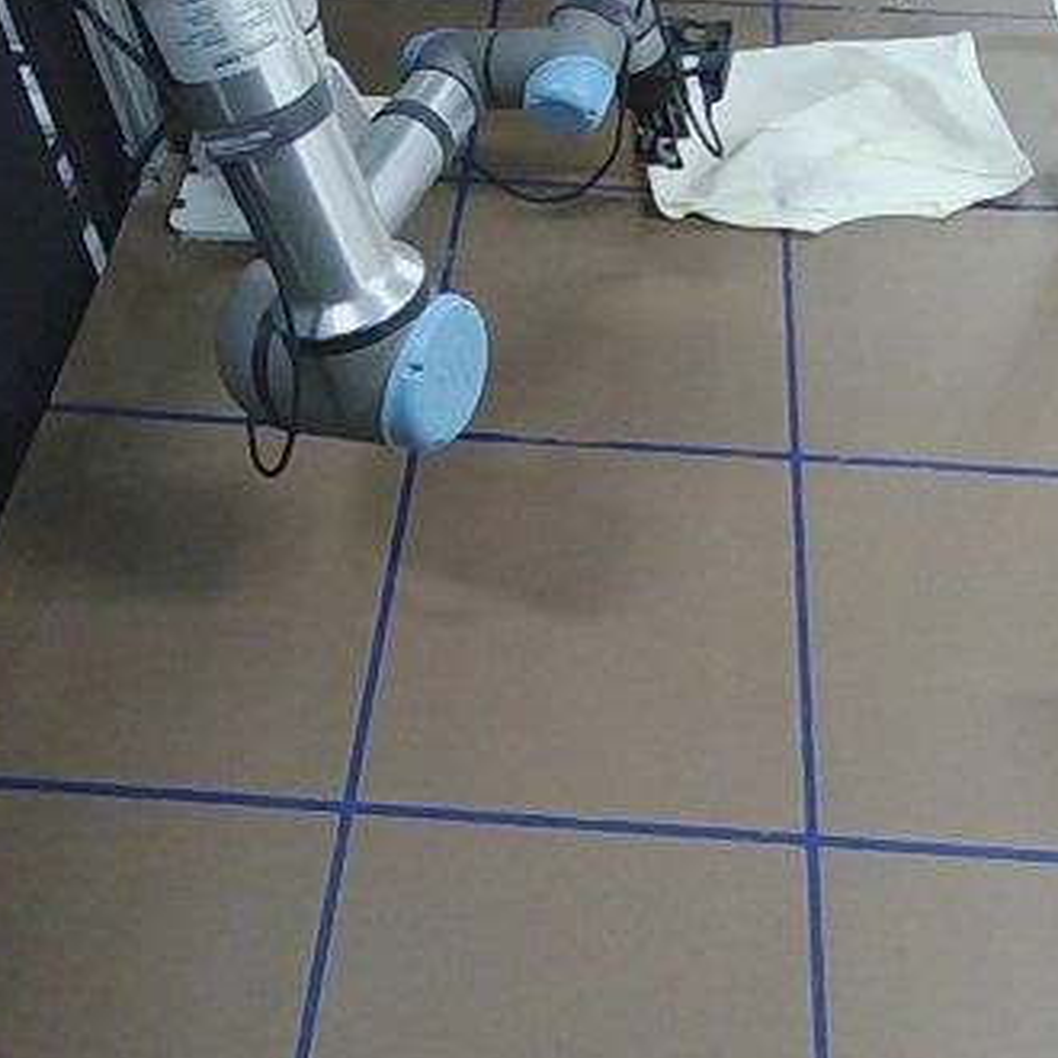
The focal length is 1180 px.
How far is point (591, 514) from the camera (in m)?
1.193
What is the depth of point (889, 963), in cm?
95.0
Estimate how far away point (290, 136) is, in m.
0.730
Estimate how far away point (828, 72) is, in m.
1.590
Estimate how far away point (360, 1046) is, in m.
0.914
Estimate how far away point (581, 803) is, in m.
1.023
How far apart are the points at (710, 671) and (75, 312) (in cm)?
84.6
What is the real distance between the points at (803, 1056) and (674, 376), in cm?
67.9
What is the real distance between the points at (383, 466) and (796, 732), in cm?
49.2
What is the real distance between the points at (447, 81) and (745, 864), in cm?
74.9
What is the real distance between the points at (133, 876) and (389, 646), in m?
0.289
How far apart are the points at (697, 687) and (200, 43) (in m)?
0.683
